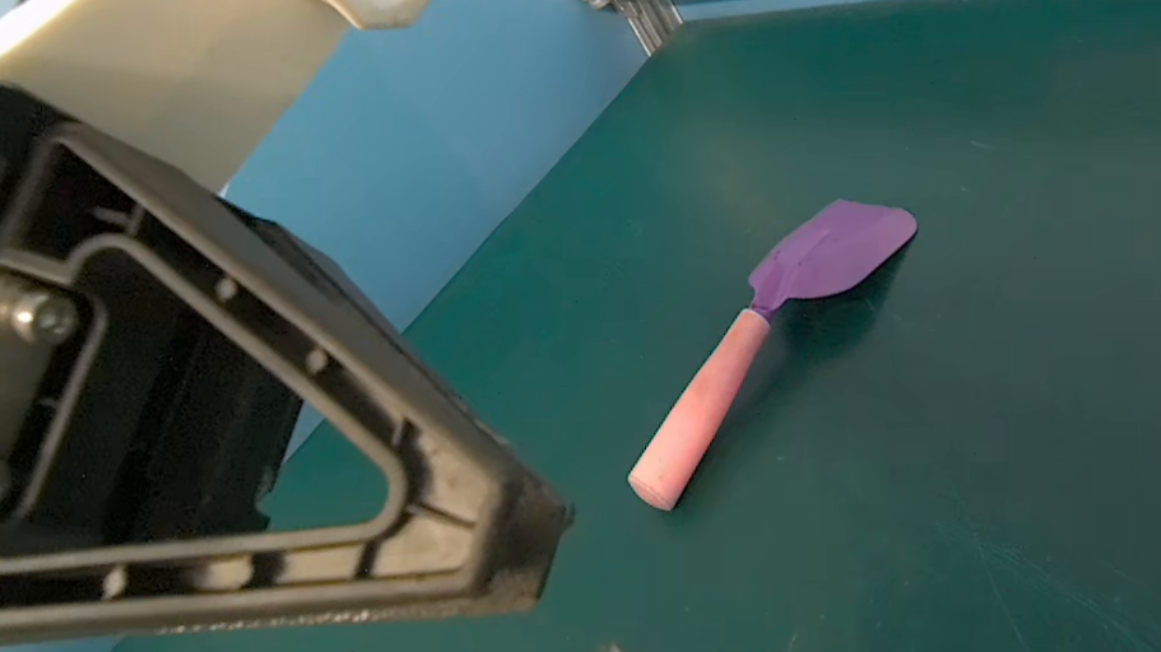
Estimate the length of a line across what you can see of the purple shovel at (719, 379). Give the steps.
Actual size ≈ 19.7 cm
Endpoints: (629, 481), (874, 206)
Size in pixels = √((874 - 629)² + (481 - 206)²) = 368 px
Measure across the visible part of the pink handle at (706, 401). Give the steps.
Actual size ≈ 10.4 cm
Endpoints: (645, 500), (761, 314)
Size in pixels = √((761 - 645)² + (500 - 314)²) = 219 px
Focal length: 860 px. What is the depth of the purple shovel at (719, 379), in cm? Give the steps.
Distance from the camera = focal length · actual size / size in pixels = 860 · 19.7 / 368 = 46.0 cm
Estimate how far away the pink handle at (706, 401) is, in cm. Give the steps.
Distance from the camera = focal length · actual size / size in pixels = 860 · 10.4 / 219 = 40.8 cm
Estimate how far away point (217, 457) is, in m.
0.127
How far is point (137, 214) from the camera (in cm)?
10.9
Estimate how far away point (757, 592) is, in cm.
35.9
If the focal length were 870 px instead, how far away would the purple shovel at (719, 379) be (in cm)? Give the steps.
Distance from the camera = focal length · actual size / size in pixels = 870 · 19.7 / 368 = 46.6 cm
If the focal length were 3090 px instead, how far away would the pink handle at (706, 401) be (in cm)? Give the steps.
Distance from the camera = focal length · actual size / size in pixels = 3090 · 10.4 / 219 = 146.7 cm
